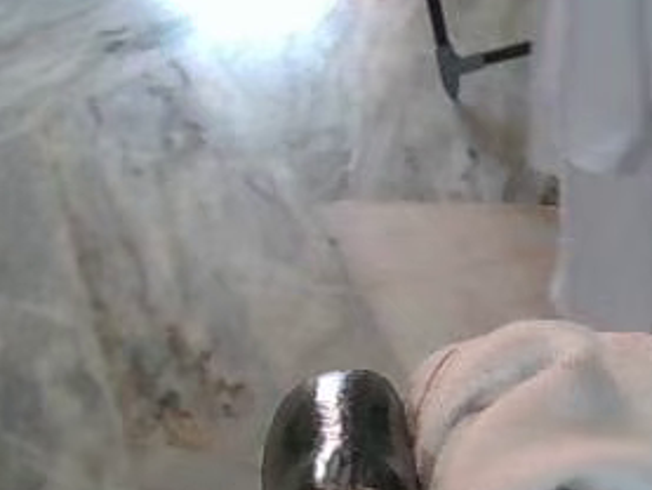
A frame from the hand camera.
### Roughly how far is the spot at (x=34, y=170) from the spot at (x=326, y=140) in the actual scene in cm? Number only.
41.7

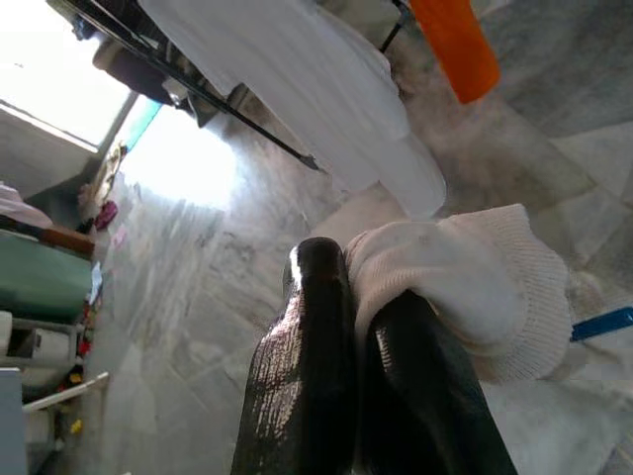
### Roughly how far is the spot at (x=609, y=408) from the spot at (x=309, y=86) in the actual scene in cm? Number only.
69.0

